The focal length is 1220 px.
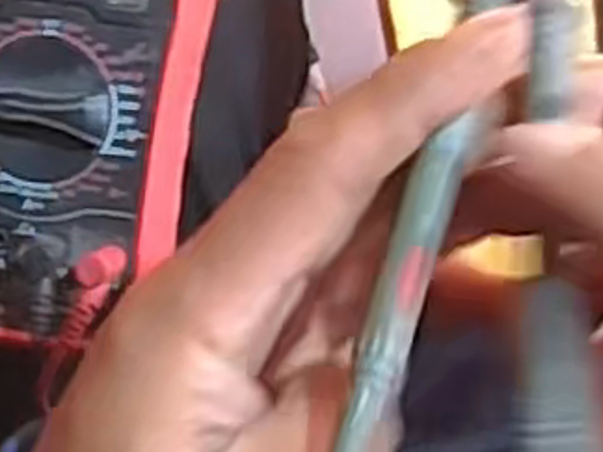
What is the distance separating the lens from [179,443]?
9.52 inches

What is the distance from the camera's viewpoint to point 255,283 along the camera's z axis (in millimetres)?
243

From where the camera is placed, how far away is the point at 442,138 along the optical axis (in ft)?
0.832

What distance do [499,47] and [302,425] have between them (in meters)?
0.084

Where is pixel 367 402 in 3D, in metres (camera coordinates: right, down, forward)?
(0.013, 0.034, 0.239)

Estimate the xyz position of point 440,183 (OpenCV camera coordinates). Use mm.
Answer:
(27, -8, 251)

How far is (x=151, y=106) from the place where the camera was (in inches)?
14.56

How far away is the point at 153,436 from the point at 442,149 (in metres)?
0.082

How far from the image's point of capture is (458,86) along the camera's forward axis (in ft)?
0.798

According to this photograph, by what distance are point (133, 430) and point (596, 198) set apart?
9.8cm

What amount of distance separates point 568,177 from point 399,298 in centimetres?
3.8

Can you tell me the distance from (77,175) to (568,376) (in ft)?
0.610

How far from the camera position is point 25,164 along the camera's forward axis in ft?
1.232

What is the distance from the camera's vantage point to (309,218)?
242 millimetres

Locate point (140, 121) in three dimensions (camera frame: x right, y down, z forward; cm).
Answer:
(-4.9, -3.2, 37.1)

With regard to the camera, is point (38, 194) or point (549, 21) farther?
point (38, 194)

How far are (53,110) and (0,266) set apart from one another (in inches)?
2.15

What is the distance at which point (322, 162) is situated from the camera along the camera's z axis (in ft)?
0.790

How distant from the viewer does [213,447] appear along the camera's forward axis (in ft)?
0.800
